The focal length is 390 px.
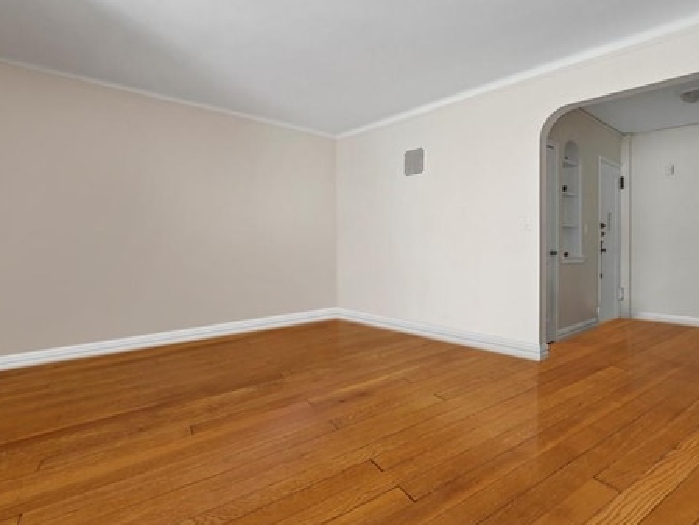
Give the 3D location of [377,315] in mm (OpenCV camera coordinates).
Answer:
(362, 663, 5008)

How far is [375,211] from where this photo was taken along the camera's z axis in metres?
5.00

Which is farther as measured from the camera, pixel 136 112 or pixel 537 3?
pixel 136 112

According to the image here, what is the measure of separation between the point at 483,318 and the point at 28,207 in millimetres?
4188

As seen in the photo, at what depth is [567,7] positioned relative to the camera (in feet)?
7.98

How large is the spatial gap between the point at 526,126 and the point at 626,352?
227cm

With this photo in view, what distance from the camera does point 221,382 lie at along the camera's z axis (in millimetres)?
2999

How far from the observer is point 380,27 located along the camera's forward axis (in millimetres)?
2684

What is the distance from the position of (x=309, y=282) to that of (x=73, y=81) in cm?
320

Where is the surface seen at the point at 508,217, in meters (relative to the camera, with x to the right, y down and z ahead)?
(1.49, -0.43, 3.65)

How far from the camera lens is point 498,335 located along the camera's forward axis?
12.3 ft

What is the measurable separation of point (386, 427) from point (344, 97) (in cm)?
320

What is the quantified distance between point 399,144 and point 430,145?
483mm

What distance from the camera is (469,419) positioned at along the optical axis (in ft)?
7.56

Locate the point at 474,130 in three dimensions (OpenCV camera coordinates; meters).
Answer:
(1.25, -1.33, 3.89)

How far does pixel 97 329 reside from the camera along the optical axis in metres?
3.71

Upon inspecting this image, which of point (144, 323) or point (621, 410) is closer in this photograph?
point (621, 410)

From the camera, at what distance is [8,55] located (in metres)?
3.15

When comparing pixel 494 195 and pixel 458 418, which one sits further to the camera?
pixel 494 195

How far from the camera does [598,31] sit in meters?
2.72

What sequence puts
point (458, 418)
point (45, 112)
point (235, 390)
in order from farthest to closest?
point (45, 112) → point (235, 390) → point (458, 418)

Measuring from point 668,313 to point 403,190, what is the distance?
3814mm

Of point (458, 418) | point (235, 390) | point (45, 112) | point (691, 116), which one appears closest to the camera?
point (458, 418)
